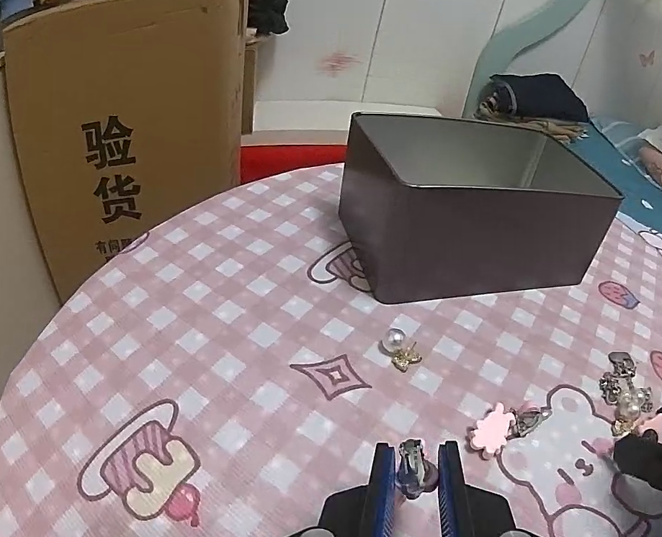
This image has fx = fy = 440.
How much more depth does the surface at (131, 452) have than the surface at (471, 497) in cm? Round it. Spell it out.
seven centimetres
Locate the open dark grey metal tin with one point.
(476, 230)
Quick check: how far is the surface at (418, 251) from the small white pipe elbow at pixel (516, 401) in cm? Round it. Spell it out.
not found
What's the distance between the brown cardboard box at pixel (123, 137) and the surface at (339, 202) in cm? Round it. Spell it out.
sixty-four centimetres
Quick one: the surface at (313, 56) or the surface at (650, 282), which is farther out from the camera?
the surface at (313, 56)
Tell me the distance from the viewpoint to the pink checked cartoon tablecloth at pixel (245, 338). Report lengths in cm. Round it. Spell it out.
twenty centimetres
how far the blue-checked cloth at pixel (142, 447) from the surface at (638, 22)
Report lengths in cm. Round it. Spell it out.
not in the image
